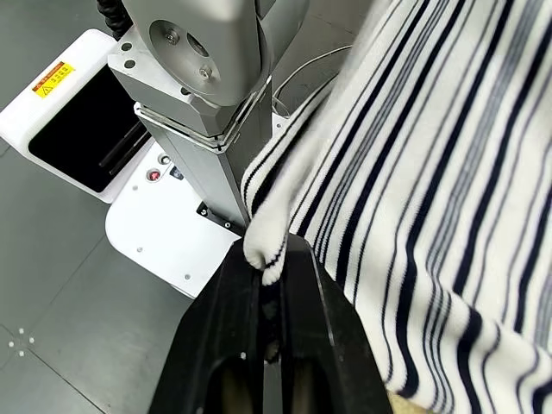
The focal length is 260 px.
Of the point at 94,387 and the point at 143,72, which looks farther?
the point at 94,387

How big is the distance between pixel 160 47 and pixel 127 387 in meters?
0.794

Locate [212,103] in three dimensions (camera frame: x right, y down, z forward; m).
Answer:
(-0.048, -0.093, 0.204)

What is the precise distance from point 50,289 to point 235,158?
76.6 centimetres

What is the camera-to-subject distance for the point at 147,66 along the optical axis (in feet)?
0.727

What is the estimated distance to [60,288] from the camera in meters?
0.731

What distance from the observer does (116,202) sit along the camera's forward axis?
64.9 centimetres

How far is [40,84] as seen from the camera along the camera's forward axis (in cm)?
51.9

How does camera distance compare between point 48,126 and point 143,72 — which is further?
point 48,126

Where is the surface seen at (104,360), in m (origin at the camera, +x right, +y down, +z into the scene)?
(-0.447, 0.365, 0.689)

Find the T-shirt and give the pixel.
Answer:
(430, 173)

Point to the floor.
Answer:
(52, 284)

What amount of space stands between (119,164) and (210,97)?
2.209 feet

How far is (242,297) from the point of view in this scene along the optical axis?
0.201ft

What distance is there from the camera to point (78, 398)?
2.195 ft

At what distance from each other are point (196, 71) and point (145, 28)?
38 millimetres

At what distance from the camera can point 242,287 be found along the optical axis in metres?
0.063

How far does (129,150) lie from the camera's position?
0.741 m

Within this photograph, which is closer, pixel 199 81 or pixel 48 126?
pixel 199 81
